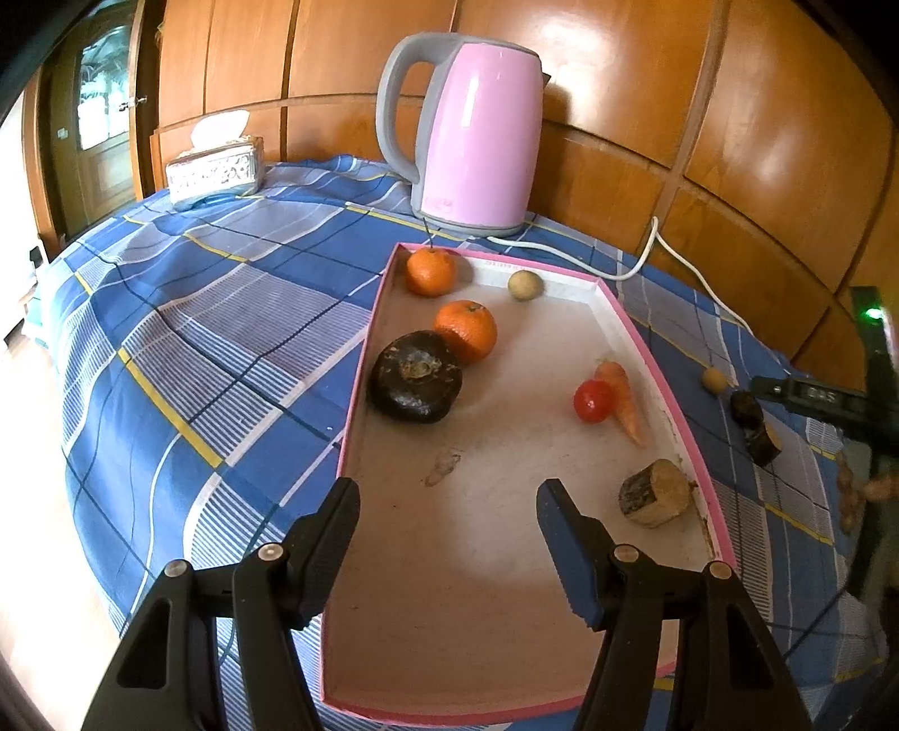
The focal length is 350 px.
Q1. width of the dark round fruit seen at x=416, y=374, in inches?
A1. About 1.8 in

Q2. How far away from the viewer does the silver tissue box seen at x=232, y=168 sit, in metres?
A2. About 0.399 m

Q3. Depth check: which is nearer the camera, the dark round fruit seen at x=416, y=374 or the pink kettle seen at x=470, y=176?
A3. The dark round fruit

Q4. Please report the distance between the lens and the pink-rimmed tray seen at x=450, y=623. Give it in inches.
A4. About 4.6 in

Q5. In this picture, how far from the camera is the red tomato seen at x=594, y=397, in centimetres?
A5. About 18.8 cm

